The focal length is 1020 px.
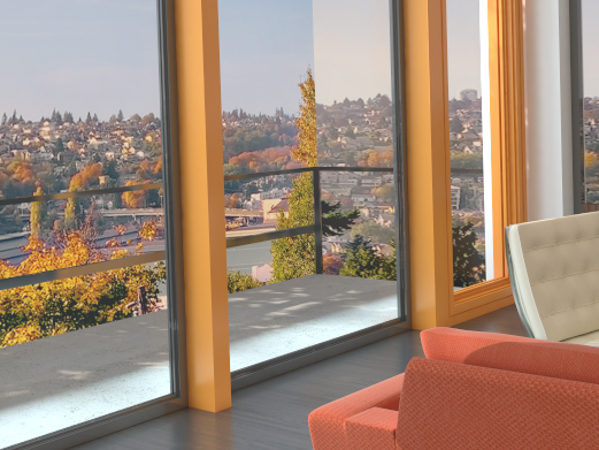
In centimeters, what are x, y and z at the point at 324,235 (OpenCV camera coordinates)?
(13, 5, 557)

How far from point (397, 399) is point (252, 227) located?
8.50 feet

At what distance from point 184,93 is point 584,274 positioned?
194 cm

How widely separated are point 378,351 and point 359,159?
3.52 feet

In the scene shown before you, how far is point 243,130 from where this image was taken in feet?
16.4

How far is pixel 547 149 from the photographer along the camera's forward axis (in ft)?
23.0

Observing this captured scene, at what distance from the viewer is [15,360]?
3.97 m

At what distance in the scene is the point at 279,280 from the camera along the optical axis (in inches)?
208

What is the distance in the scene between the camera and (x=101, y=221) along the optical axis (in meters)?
4.29

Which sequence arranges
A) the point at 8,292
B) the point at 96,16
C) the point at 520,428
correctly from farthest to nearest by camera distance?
the point at 96,16 > the point at 8,292 > the point at 520,428

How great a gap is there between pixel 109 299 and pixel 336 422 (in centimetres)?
214

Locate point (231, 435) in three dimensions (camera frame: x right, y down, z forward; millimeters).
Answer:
(-285, 872, 4309)

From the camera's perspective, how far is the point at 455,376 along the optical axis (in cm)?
217

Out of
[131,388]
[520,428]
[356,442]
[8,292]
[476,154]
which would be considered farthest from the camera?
[476,154]

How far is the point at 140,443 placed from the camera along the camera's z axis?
422 centimetres

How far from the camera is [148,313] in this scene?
4539 mm

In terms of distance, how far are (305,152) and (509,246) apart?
141 cm

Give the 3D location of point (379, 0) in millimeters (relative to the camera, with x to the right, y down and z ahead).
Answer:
(470, -1307, 5909)

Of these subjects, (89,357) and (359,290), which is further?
(359,290)

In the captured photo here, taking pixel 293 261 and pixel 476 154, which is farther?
pixel 476 154

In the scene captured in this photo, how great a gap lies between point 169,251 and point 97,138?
2.17ft

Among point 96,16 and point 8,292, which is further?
point 96,16

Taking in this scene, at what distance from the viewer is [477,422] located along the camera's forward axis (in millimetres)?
2165
